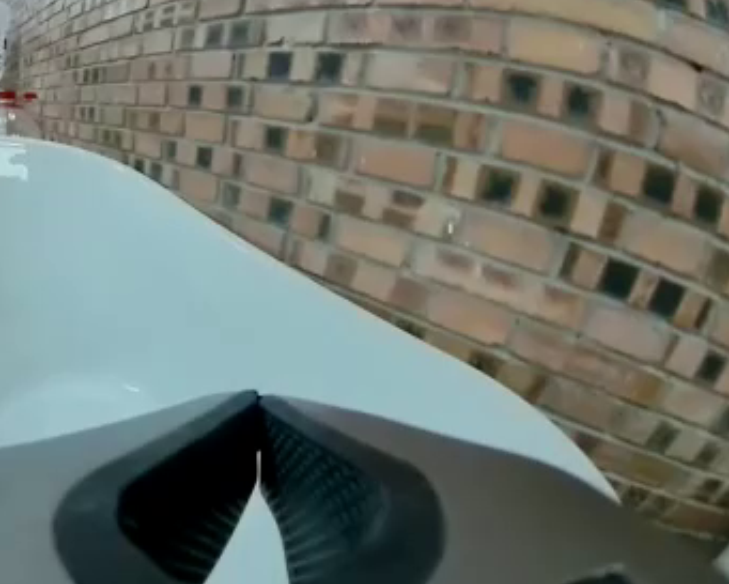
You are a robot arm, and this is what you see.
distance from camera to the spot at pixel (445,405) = 443 mm
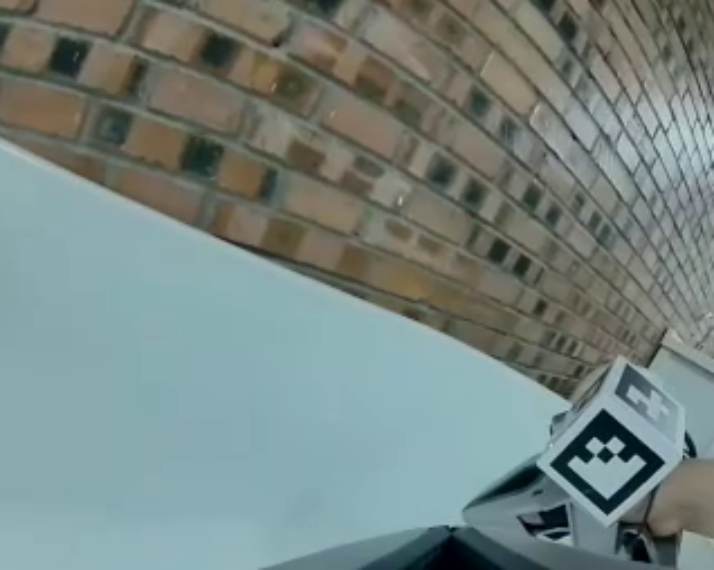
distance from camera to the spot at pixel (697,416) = 828 mm
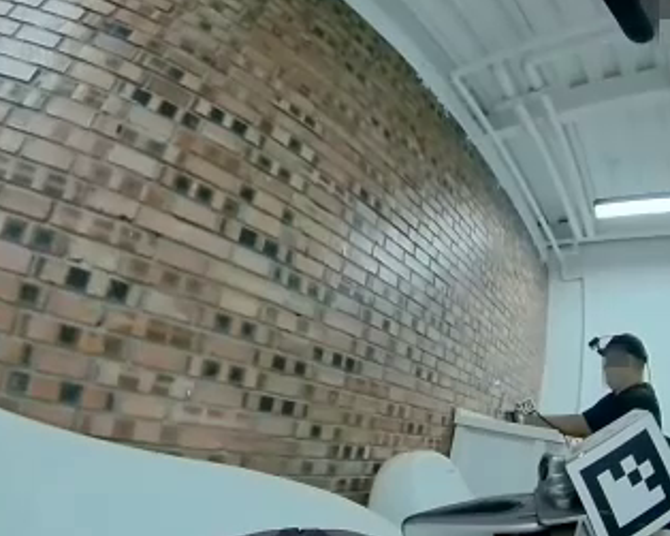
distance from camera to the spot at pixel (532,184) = 2777 mm
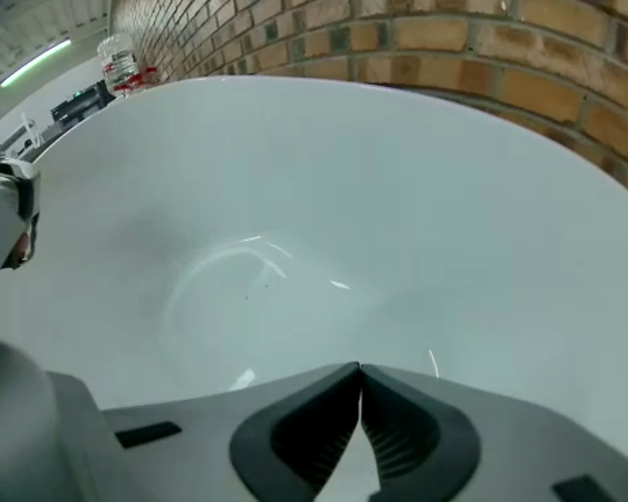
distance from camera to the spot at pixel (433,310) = 333 mm
